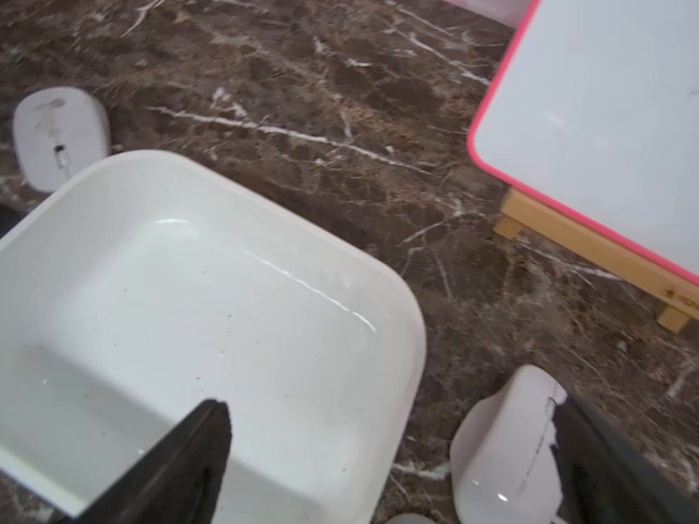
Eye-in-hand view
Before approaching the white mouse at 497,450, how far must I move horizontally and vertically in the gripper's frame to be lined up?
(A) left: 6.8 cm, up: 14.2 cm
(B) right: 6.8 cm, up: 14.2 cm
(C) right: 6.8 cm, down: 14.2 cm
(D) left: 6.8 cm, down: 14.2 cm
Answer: C
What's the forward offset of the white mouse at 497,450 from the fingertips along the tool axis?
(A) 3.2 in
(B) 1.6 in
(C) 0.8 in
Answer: A
